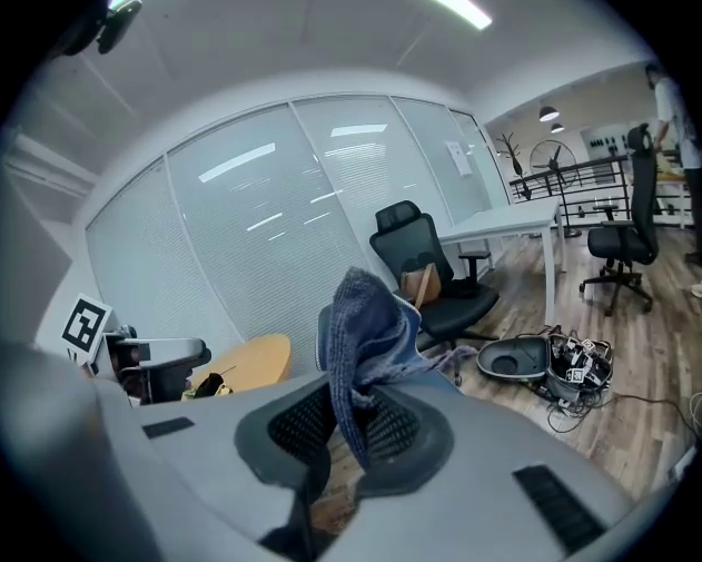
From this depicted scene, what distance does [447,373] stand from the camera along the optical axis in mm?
928

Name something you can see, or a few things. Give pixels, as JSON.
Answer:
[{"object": "blue cloth", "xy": [368, 319]}]

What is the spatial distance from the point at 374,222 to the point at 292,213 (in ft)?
2.029

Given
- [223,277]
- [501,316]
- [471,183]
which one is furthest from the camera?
[471,183]

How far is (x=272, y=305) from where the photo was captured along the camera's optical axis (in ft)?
3.497

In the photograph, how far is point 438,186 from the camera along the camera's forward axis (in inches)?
58.74

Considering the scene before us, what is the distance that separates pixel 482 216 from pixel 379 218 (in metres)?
1.191

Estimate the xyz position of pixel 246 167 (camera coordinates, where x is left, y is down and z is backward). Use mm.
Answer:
(725, -791, -931)

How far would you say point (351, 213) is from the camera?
1.204 metres

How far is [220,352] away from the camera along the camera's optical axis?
0.949 meters

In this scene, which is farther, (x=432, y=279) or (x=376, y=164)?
(x=376, y=164)

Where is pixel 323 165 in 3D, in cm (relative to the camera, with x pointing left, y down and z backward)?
(20.8, -86.5, -110.6)

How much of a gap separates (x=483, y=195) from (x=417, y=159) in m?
1.220

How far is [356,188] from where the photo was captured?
120.6 centimetres

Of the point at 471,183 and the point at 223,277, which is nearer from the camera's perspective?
the point at 223,277

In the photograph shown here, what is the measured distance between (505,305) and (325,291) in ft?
5.109

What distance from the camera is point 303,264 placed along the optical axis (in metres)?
1.123

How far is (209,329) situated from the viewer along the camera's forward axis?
0.920 m
